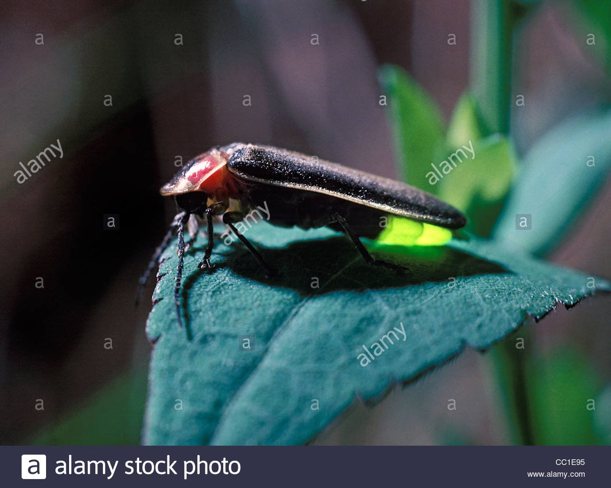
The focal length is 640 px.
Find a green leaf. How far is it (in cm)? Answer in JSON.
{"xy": [324, 329], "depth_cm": 2.5}
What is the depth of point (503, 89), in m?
0.032
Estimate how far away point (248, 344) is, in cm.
2.4
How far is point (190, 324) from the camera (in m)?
0.025
